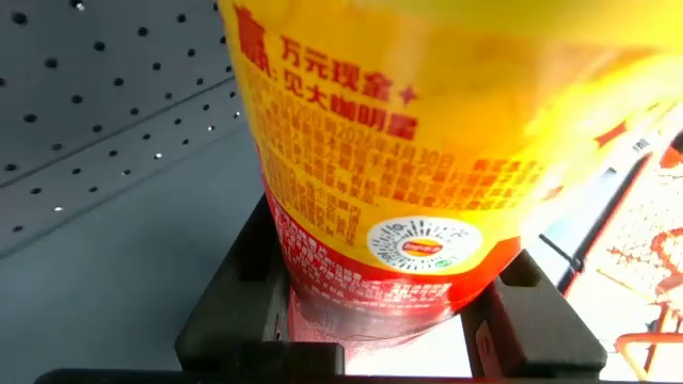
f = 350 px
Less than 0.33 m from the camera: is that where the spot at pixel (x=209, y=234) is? yes
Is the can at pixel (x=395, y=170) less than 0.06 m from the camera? yes
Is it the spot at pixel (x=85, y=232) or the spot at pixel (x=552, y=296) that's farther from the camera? spot at pixel (x=85, y=232)
